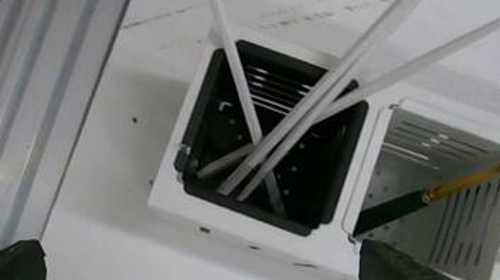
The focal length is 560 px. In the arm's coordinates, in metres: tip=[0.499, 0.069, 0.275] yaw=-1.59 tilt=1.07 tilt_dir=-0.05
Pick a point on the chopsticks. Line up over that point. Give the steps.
Chopsticks: pixel (357, 57)
Spot straight below the gripper: (192, 276)
Offset right in the image ~ 0.078 m
Offset up in the image ~ 0.101 m
Image right, in the arm's axes = (cos(yaw), sin(yaw)) = (cos(-1.59), sin(-1.59)) = (-0.019, -1.000)
Image up, in the arm's axes = (-sin(yaw), cos(yaw)) = (1.000, -0.019)
Move = offset right * image right + offset up * image up = 0.078 * (-0.019, -1.000) + 0.101 * (1.000, -0.019) = (0.100, -0.080) m
Target = tip + move = (0.499, 0.069) + (0.100, -0.080) = (0.599, -0.011) m
Distance to move = sqrt(0.100**2 + (-0.080)**2) = 0.128 m
Lined up to begin with (within 0.02 m)? 0.128 >= 0.02, so no
